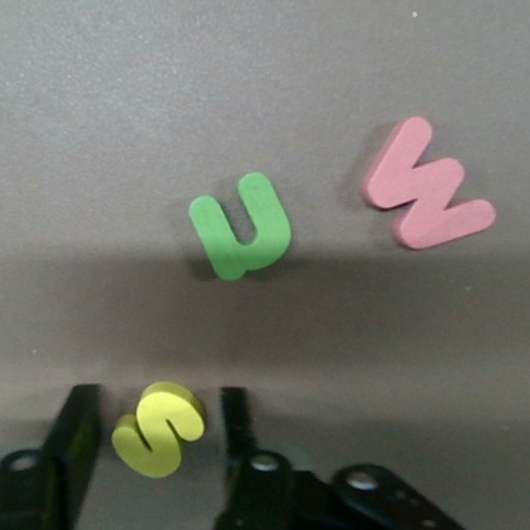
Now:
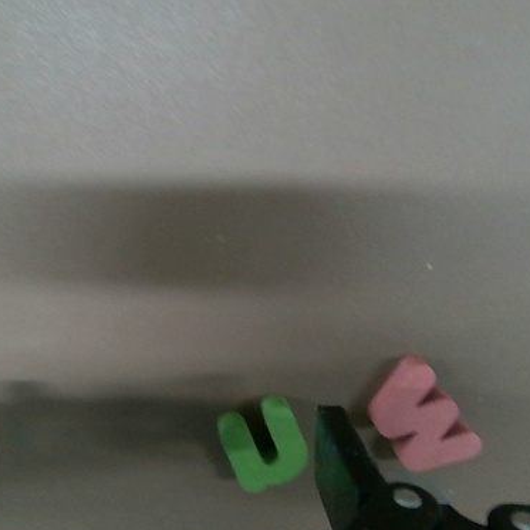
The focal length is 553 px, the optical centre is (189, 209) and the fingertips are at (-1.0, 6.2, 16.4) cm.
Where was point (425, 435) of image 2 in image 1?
[426, 203]
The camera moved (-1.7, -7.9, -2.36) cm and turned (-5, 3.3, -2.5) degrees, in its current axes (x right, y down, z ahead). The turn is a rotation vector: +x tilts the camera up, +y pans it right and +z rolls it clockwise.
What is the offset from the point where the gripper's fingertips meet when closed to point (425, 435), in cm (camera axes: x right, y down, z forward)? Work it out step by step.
Same point in image 1: (426, 203)
Lens distortion: small
With the camera's turn undone = (426, 203) rotated by (5, -3.3, 2.5) degrees = (391, 165)
Parallax in y = 165 − 435 = -270 px
Pixels from centre = 165 − 209 = -44 px
Depth = (focal length × move down − pixels from centre × move ahead) ÷ parallax = (553 × (-7.9) − (-44) × (-2.36)) ÷ (-270) = (-4368.7 − 103.84) ÷ (-270) = -4472.54 ÷ (-270) = 16.6 cm
Right of the camera ≈ 7.2 cm
Down from the camera ≈ 6.9 cm
From the fingertips = (right, down, depth) − fingertips = (7.2, 6.9, 16.6) − (-1.0, 6.2, 16.4) = (8.2, 0.7, 0.2) cm
Between the fingers? no
